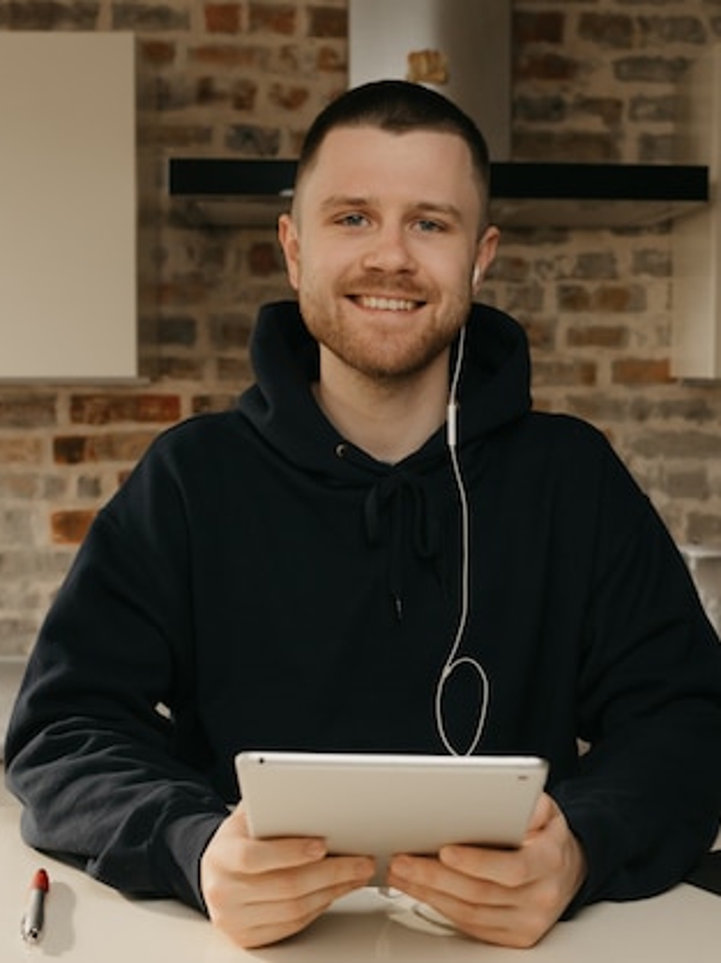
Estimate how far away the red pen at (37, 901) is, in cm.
108.8
